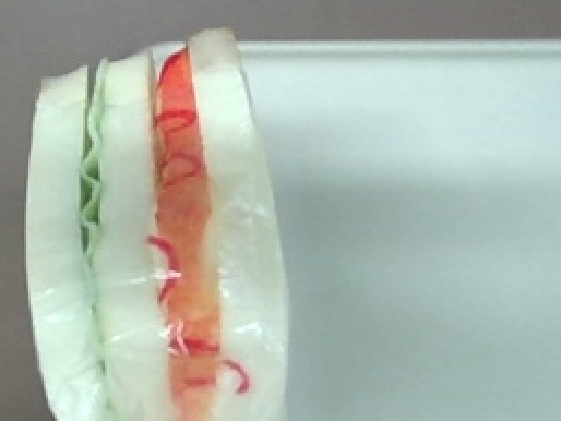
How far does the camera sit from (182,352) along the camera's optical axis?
14.9cm

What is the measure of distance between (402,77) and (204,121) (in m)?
0.203

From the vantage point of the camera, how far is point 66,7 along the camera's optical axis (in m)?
0.348

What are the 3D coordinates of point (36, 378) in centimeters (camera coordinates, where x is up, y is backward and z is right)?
(-7.7, -37.8, -11.2)

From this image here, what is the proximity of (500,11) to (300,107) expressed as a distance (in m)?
0.091

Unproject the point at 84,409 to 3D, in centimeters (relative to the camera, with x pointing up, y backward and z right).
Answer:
(-3.6, -14.8, -3.5)

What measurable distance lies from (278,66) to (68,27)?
3.49 inches

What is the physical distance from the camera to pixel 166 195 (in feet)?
0.535

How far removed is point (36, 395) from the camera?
380 millimetres

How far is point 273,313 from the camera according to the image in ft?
0.501

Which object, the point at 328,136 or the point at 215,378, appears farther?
the point at 328,136

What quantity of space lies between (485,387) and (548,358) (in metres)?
0.031

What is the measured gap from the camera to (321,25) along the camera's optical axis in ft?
1.165

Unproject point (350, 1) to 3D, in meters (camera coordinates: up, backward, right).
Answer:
(0.086, -0.354, 0.028)

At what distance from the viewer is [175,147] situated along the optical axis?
168 mm

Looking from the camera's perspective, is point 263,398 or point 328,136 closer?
point 263,398

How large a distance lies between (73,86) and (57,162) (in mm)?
21

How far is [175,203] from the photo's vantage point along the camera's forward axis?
162mm

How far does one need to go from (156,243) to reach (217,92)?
1.41 inches

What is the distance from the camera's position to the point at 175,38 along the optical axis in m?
0.353

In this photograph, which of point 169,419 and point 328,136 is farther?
point 328,136
